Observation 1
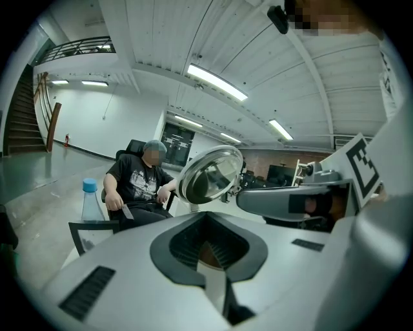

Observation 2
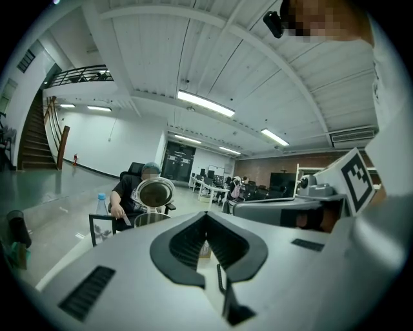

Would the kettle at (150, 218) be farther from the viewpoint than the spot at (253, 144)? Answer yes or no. no
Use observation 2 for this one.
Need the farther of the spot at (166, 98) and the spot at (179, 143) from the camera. the spot at (179, 143)
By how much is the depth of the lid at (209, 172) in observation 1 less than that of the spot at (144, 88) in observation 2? 1.7 metres
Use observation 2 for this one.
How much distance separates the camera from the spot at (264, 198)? 3.2 metres
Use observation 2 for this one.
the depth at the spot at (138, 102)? 2.3 metres
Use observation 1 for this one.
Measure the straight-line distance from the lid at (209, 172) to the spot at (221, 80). 1.9 metres
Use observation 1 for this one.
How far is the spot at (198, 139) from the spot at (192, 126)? 0.7 metres
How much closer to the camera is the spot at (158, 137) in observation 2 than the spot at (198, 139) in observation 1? 1.5 metres
